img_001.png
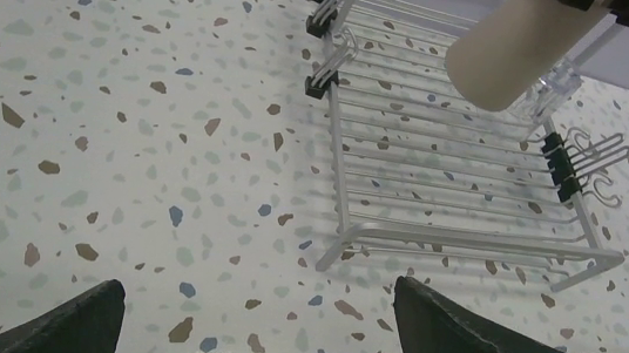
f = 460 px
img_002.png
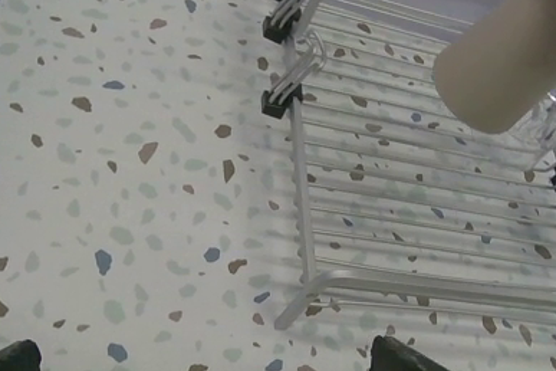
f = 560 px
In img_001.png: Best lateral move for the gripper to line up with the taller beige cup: right.
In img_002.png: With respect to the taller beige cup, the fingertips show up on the left side of the frame.
